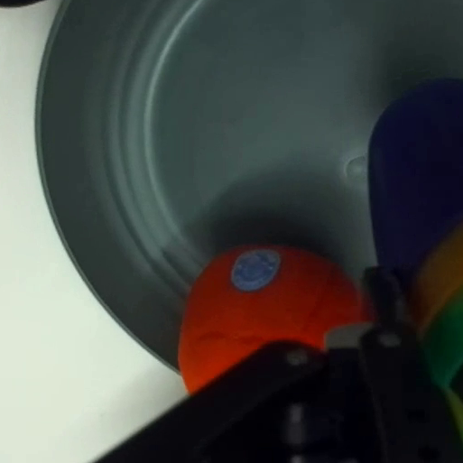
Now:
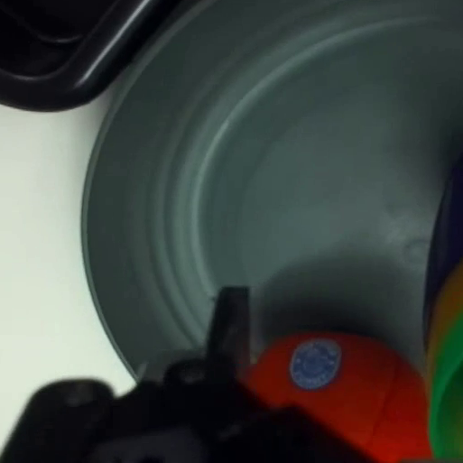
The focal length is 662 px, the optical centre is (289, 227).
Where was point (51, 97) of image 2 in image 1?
out of view
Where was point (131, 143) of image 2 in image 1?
[84, 41]
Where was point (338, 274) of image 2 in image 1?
[285, 192]
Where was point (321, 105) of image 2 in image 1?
[269, 17]
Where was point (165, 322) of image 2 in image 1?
[119, 232]
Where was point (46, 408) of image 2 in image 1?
on the gripper
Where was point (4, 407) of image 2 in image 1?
out of view
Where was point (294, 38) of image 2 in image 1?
out of view
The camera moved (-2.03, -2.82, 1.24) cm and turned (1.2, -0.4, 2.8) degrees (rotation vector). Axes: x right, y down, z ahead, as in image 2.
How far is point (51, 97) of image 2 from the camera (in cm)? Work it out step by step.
Same point in image 1: out of view, so can't triangulate
Estimated depth ≈ 21.4 cm
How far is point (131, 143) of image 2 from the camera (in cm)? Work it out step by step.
Same point in image 1: (84, 41)
Lens distortion: small
Without the rotation = (84, 41) rotated by (-1.2, 0.4, -2.8) degrees = (82, 66)
Parallax in y = 66 - 143 = -77 px
Pixels from centre = 66 - 227 = -161 px
Depth = (focal length * move down - pixels from centre * move ahead) / parallax = (662 * (-2.82) - (-161) * 1.24) / (-77) = (-1866.84 - (-199.64)) / (-77) = -1667.2 / (-77) = 21.7 cm
